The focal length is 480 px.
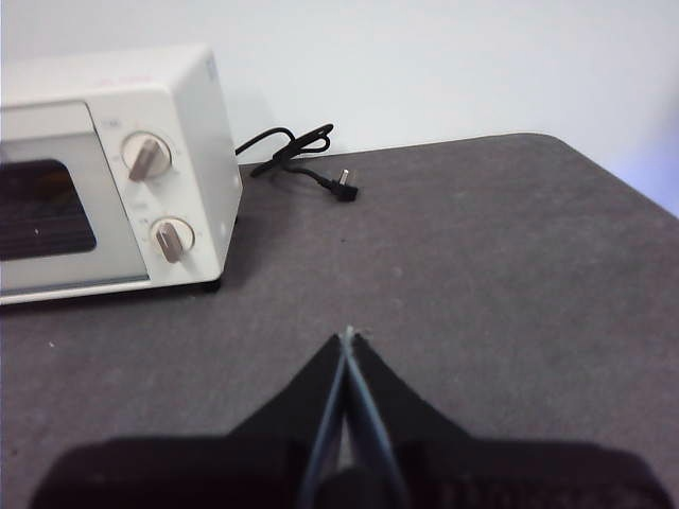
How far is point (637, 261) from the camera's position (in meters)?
0.47

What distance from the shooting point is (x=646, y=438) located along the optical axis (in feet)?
1.00

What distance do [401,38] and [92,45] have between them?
429mm

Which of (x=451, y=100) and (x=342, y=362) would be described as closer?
(x=342, y=362)

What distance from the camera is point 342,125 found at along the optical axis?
75.5cm

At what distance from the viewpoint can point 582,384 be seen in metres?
0.35

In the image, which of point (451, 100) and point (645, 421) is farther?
point (451, 100)

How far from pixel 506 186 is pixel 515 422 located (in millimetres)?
387

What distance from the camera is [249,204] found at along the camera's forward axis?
25.38 inches

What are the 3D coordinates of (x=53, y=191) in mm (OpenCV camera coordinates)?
(-239, -50, 391)

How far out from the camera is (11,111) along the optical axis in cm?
35.3

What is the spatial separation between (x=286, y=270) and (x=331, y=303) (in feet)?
0.26

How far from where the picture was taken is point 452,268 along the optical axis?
0.48 meters

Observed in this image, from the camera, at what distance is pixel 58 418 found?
0.35 metres

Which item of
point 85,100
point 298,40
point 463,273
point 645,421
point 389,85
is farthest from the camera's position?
point 389,85

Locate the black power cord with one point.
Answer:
[290, 155]

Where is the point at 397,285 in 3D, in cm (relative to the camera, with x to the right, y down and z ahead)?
(4.8, 3.2, 46.4)

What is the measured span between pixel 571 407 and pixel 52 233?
43.2 centimetres
